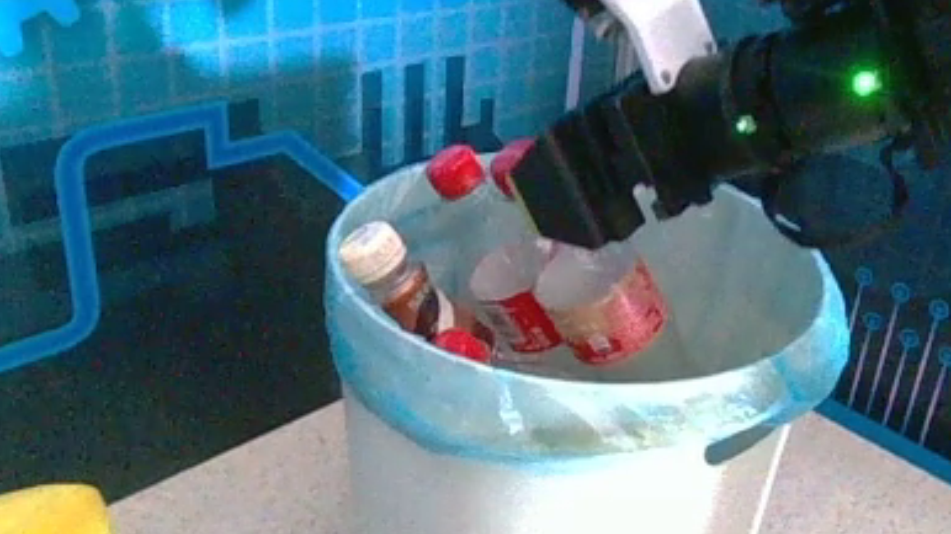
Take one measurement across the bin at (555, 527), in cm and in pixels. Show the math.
Real span ≈ 21.2 cm
Opposite edges: (351, 476), (772, 476)
Span in the image = 772 − 351 = 421 px
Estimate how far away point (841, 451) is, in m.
0.844
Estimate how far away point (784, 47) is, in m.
0.389
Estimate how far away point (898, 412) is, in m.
0.888
